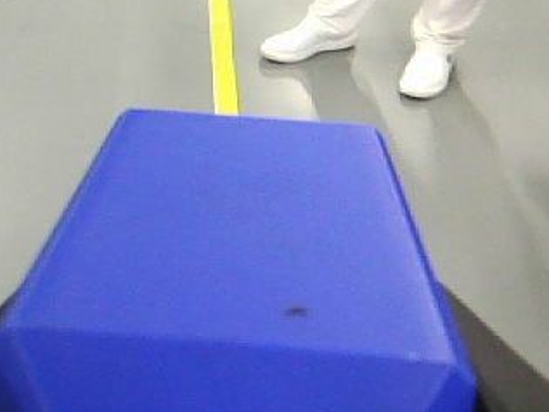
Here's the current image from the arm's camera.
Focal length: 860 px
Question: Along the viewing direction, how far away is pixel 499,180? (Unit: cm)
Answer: 183.3 cm

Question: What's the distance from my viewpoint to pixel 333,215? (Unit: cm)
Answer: 10.5 cm

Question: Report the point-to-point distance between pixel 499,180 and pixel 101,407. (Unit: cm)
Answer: 182.4 cm

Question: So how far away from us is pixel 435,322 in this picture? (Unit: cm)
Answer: 8.8 cm

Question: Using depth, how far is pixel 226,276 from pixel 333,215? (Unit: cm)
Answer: 1.9 cm

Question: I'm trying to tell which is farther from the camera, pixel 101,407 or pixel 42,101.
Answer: pixel 42,101

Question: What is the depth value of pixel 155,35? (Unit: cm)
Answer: 223.5 cm

